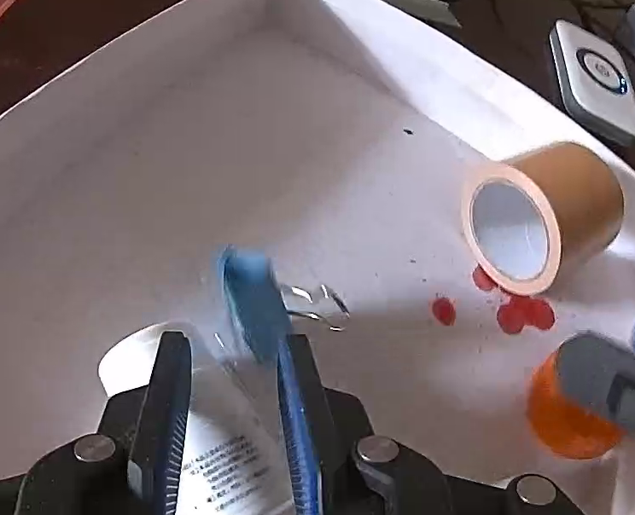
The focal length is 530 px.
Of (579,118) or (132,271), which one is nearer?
(132,271)

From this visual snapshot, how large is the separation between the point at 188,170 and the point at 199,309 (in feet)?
0.196

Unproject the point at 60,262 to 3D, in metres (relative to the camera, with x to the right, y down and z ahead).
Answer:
(-0.089, 0.002, 0.168)

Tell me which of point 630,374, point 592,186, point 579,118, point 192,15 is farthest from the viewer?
point 579,118

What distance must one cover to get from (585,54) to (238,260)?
0.900ft

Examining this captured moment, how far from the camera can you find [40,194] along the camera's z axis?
0.175 meters

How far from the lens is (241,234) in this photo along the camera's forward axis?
0.191 meters

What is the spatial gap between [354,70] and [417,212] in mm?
85

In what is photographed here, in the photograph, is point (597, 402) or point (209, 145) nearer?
point (597, 402)

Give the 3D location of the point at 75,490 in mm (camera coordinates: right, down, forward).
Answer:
(-34, 35, 66)

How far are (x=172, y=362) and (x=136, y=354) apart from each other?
25mm

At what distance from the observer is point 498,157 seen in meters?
0.240

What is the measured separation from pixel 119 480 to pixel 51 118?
139 mm

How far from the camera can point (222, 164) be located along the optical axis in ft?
0.670

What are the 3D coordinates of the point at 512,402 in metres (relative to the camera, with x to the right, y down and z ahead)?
(0.074, 0.053, 0.182)

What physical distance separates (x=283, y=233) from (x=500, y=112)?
11.7 centimetres

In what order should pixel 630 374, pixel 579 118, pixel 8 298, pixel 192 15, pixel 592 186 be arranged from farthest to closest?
pixel 579 118
pixel 192 15
pixel 592 186
pixel 8 298
pixel 630 374

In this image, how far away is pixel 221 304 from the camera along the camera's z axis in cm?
17.5

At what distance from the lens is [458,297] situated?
0.198m

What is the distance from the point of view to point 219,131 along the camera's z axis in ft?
0.697

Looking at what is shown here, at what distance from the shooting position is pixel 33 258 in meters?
0.166

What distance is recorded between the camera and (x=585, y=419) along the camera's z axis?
157 millimetres

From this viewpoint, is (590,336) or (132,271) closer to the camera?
(590,336)
